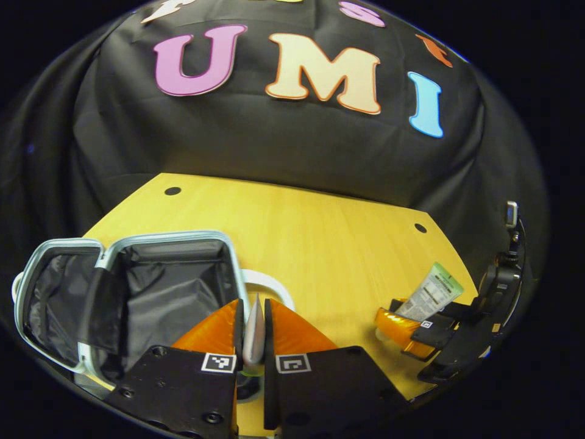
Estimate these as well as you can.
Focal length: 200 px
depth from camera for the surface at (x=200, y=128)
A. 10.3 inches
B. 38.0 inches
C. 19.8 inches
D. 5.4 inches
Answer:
C
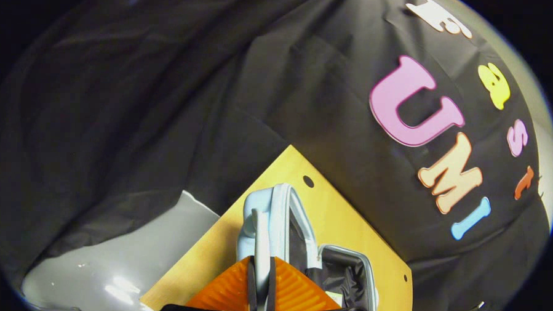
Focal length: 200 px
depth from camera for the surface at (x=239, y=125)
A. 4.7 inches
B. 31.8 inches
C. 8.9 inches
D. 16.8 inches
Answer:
B
